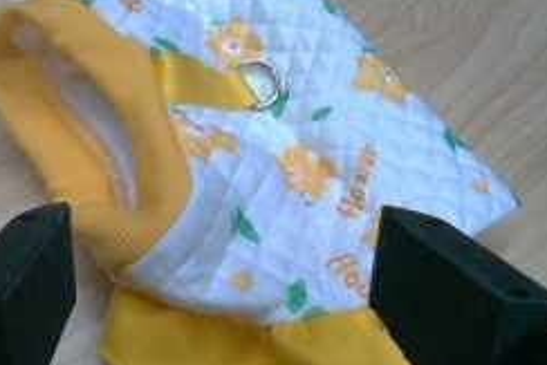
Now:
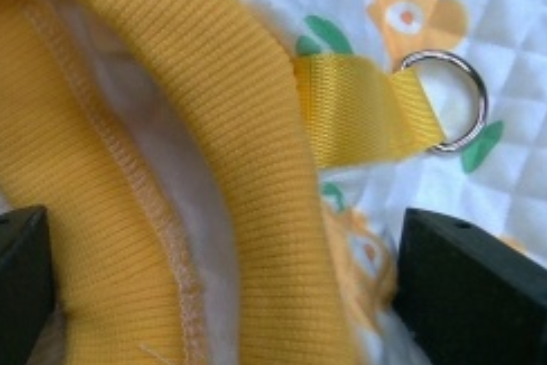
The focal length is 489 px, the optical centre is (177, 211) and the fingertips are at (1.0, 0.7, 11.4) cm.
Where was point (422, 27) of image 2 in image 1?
[242, 50]
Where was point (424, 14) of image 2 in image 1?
[242, 43]
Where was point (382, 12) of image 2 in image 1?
[219, 45]
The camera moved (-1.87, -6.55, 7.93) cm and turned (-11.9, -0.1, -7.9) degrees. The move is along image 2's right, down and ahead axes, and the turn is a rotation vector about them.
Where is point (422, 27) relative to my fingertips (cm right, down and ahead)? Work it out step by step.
Match in image 1: (242, 50)
Lens distortion: small
Corrected for the turn = (242, 50) rotated by (11.9, 0.1, 7.9) degrees = (280, -60)
Parallax in x = 280 - 422 = -142 px
Pixels from centre = 280 - 177 = 103 px
Depth = (focal length * move right - pixels from centre * move ahead) / parallax = (489 * (-1.87) - 103 * 7.93) / (-142) = (-914.43 - 816.79) / (-142) = -1731.22 / (-142) = 12.2 cm
Right of the camera = (x - centre x) * depth / focal length = (422 - 177) * 12.2 / 489 = 6.1 cm
Down from the camera = (y - centre y) * depth / focal length = (27 - 211) * 12.2 / 489 = -4.6 cm
From the fingertips = (right, down, depth) - fingertips = (6.1, -4.6, 12.2) - (1.0, 0.7, 11.4) = (5.1, -5.3, 0.8) cm
Between the fingers? no
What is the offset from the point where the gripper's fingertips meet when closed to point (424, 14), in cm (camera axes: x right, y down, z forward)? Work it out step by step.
Match in image 1: (242, 43)
Lens distortion: small
Corrected for the turn = (242, 43) rotated by (11.9, 0.1, 7.9) degrees = (282, -69)
Parallax in x = 282 - 424 = -142 px
Pixels from centre = 282 - 177 = 105 px
Depth = (focal length * move right - pixels from centre * move ahead) / parallax = (489 * (-1.87) - 105 * 7.93) / (-142) = (-914.43 - 832.65) / (-142) = -1747.08 / (-142) = 12.3 cm
Right of the camera = (x - centre x) * depth / focal length = (424 - 177) * 12.3 / 489 = 6.2 cm
Down from the camera = (y - centre y) * depth / focal length = (14 - 211) * 12.3 / 489 = -5.0 cm
From the fingertips = (right, down, depth) - fingertips = (6.2, -5.0, 12.3) - (1.0, 0.7, 11.4) = (5.2, -5.7, 0.9) cm
Between the fingers? no
